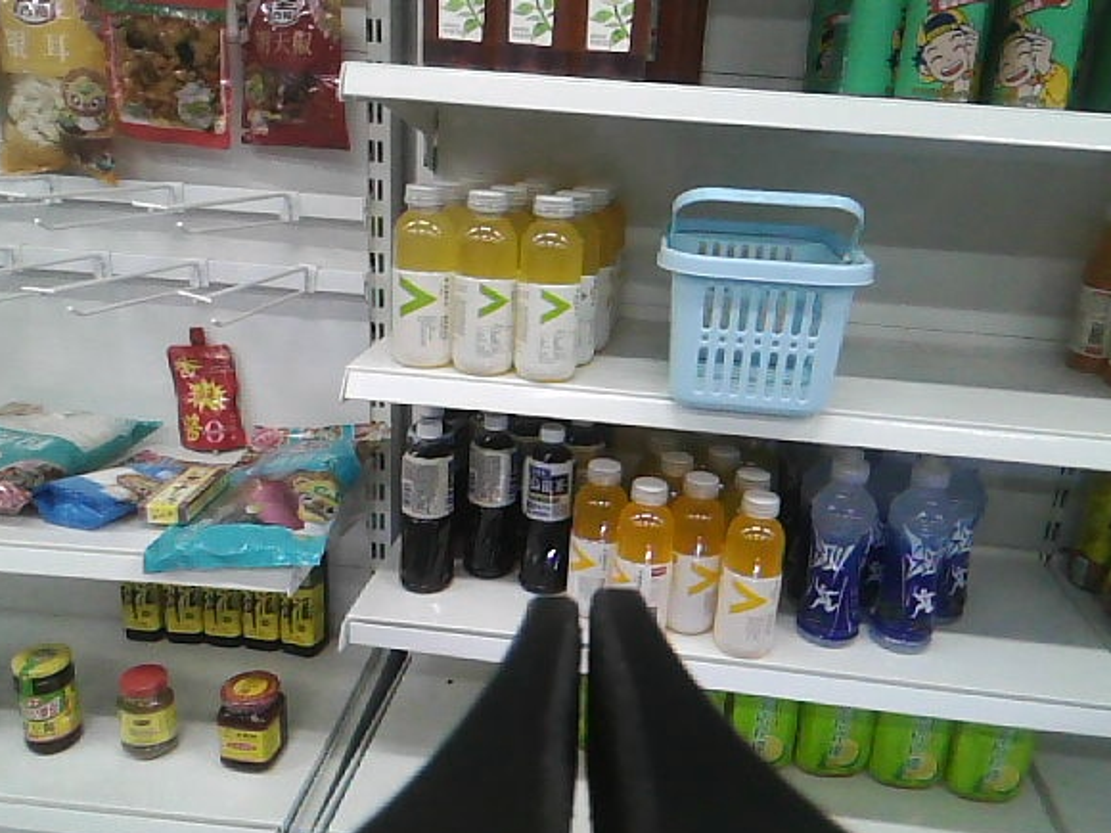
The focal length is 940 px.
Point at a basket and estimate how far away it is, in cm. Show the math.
Position in the image: (761, 297)
Opposite edges: (672, 295), (850, 308)
Apparent size = √((850 − 672)² + (308 − 295)²) = 178 px
Physical size ≈ 16.1 cm
Depth = focal length × physical size / apparent size = 940 × 16.1 / 178 = 85.0 cm
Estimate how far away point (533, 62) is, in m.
0.894
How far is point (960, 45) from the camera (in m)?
0.829
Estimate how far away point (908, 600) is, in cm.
105.6
